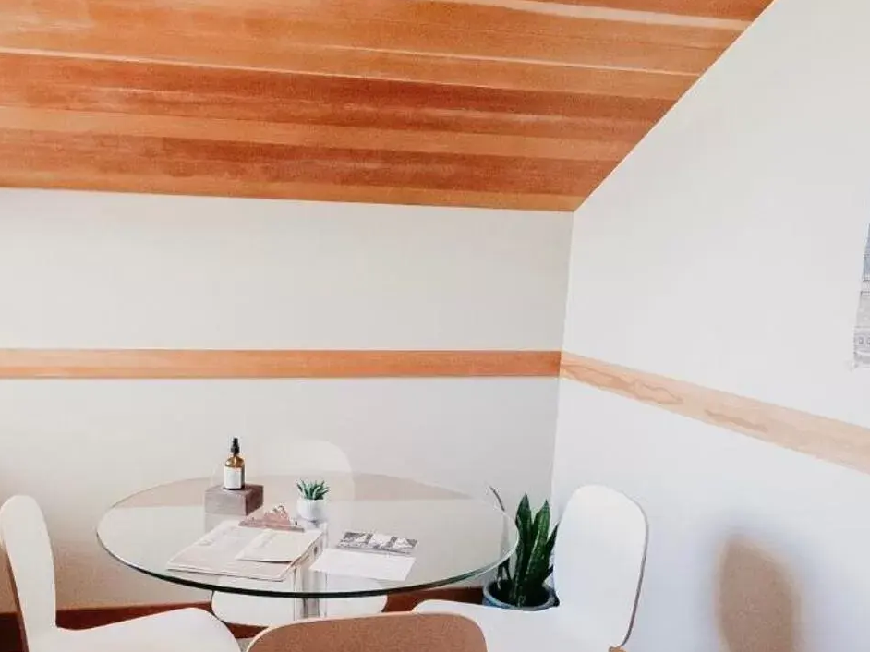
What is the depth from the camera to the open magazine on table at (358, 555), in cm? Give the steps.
Edges: (321, 550), (414, 560)
Real size parallel to the image plane ≈ 21.1 cm
Size in pixels = √((414 - 321)² + (560 - 550)²) = 94 px
Focal length ≈ 840 px
Depth = focal length · real size / size in pixels = 840 · 21.1 / 94 = 188.6 cm
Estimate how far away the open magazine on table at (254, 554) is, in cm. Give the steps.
Edges: (168, 565), (320, 533)
Real size parallel to the image plane ≈ 34.6 cm
Size in pixels = √((320 - 168)² + (565 - 533)²) = 155 px
Depth = focal length · real size / size in pixels = 840 · 34.6 / 155 = 187.5 cm
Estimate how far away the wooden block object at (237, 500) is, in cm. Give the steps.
Edges: (203, 500), (263, 500)
Real size parallel to the image plane ≈ 15.6 cm
Size in pixels = 263 - 203 = 60 px
Depth = focal length · real size / size in pixels = 840 · 15.6 / 60 = 218.4 cm
